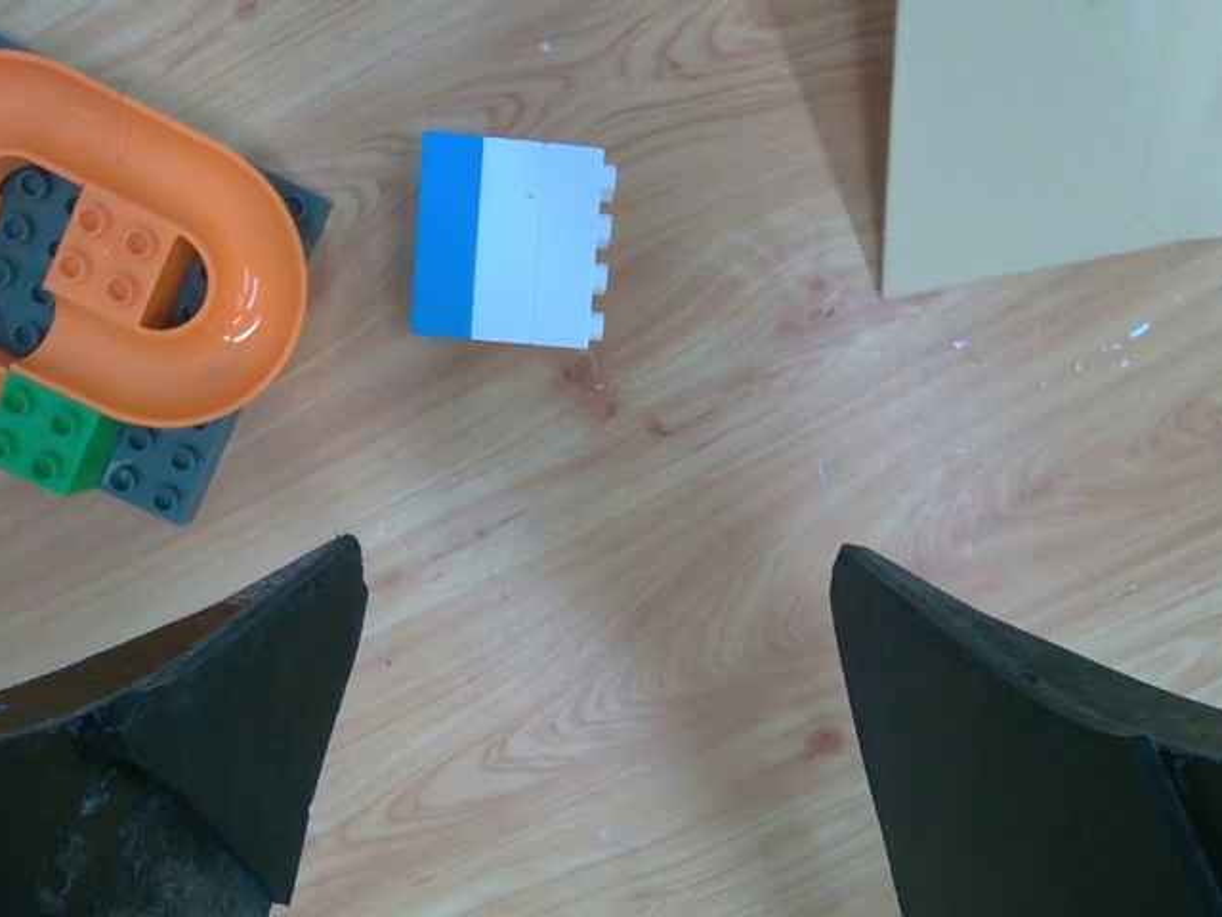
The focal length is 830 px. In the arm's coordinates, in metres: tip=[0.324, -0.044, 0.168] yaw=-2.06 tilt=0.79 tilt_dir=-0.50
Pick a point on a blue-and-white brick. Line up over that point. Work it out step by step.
Blue-and-white brick: at (514, 234)
Where the gripper would land: (595, 471)
Offset right in the picture ~ -0.027 m
Offset up in the picture ~ 0.080 m
Picture right, in the arm's axes = (cos(yaw), sin(yaw)) = (cos(-2.06), sin(-2.06)) = (-0.470, -0.883)
Picture up, in the arm's axes = (-sin(yaw), cos(yaw)) = (0.883, -0.470)
Move = offset right * picture right + offset up * picture up = -0.027 * (-0.470, -0.883) + 0.080 * (0.883, -0.470) = (0.083, -0.014) m
Goal = tip + move = (0.324, -0.044) + (0.083, -0.014) = (0.407, -0.058) m
Distance to move = sqrt(0.083**2 + (-0.014)**2) = 0.084 m
Lined up to begin with (within 0.02 m)? 0.084 >= 0.02, so no
